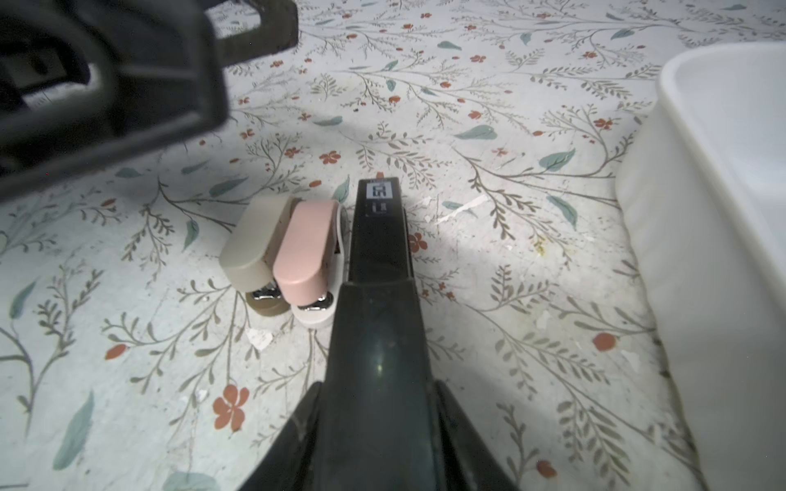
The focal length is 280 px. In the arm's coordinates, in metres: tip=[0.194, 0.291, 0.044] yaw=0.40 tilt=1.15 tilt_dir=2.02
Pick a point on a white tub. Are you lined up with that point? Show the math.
White tub: at (702, 171)
Spot straight below the gripper: (375, 395)
Error right in the image ≈ 0.123 m
Error up in the image ≈ 0.060 m
Image right, in the arm's axes = (cos(yaw), sin(yaw)) = (cos(0.40), sin(0.40)) = (0.921, 0.389)
Image up, in the arm's axes = (-sin(yaw), cos(yaw)) = (-0.389, 0.921)
Move = error right × image right + error up × image up = 0.123 × (0.921, 0.389) + 0.060 × (-0.389, 0.921) = (0.090, 0.103) m
Goal = tip + move = (0.194, 0.291) + (0.090, 0.103) = (0.284, 0.394) m
Distance to move = √(0.090² + 0.103²) = 0.137 m
Lined up (within 0.02 m)? 0.137 ≥ 0.02, so no
